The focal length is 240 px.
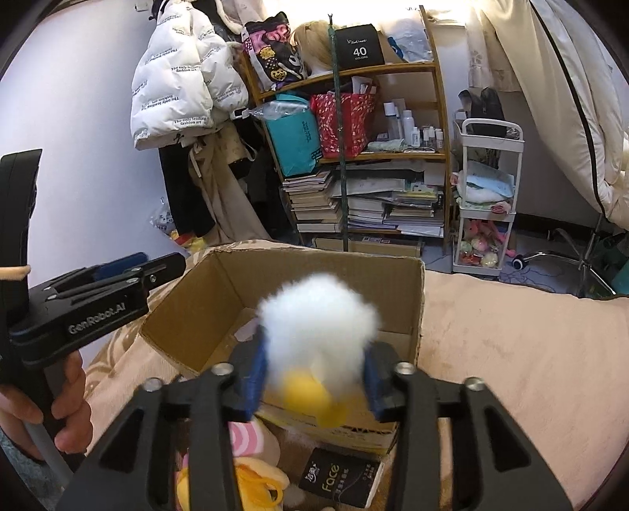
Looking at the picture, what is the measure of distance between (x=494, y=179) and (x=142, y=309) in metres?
0.903

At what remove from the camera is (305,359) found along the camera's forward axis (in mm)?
90

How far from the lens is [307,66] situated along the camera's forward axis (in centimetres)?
71.6

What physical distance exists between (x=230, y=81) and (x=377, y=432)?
989 millimetres

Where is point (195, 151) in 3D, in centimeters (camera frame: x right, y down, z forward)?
(-48.9, -45.3, 85.0)

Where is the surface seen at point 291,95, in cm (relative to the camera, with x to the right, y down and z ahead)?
(-8.2, -61.2, 74.6)

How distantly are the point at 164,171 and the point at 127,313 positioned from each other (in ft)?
3.381

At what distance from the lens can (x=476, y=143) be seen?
1.606ft

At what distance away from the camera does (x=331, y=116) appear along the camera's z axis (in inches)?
29.35

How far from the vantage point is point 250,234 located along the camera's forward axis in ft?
3.719

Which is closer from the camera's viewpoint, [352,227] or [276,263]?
[276,263]

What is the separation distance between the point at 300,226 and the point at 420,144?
2.110 feet

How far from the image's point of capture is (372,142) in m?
0.835

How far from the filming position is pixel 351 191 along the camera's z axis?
0.943 meters

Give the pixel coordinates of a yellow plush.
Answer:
(252, 484)

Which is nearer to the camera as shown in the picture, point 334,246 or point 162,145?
point 162,145

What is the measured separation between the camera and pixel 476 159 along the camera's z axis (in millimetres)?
702

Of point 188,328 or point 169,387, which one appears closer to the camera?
point 169,387
